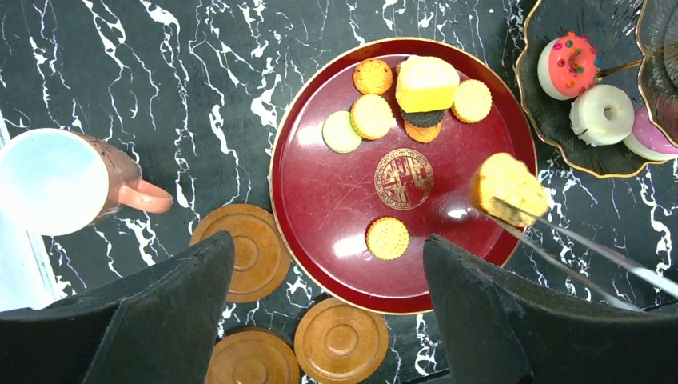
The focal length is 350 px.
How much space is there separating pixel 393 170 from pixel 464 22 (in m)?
0.190

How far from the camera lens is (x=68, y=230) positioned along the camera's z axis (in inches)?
10.40

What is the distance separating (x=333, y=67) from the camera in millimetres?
361

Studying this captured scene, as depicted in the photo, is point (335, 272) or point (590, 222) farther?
point (590, 222)

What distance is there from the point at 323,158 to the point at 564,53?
0.930 feet

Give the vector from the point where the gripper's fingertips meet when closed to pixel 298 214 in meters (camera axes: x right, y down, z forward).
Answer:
(-0.035, 0.003, 0.235)

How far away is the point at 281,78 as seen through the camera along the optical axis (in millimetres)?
375

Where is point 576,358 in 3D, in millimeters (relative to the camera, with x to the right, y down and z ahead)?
(41, 27, 57)

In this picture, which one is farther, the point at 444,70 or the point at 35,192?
the point at 444,70

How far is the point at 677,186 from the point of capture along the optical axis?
0.446 meters

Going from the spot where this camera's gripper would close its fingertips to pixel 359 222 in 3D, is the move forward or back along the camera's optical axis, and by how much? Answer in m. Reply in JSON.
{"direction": "forward", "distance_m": 0.245}

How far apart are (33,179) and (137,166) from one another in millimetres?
90

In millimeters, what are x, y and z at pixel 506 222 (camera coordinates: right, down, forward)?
(147, 23, 292)

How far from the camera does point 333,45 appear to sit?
1.244 feet

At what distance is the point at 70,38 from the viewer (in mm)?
346

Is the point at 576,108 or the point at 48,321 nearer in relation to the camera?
the point at 48,321

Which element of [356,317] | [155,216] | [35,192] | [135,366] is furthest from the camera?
[356,317]

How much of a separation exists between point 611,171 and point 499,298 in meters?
0.428

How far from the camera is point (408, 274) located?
40.7cm

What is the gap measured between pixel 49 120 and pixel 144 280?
367 mm

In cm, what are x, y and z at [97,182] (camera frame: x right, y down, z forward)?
(-18.4, -1.0, 26.8)

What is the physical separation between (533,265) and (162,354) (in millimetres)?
456

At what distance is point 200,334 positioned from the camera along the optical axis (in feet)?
0.365

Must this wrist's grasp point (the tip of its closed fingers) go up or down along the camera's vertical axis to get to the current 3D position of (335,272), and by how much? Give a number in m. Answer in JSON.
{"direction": "down", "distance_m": 0.070}

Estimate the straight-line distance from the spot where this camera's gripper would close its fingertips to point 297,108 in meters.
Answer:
0.243

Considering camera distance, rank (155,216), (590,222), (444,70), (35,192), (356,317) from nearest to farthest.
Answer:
1. (35,192)
2. (444,70)
3. (155,216)
4. (356,317)
5. (590,222)

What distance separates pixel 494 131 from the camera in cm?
40.7
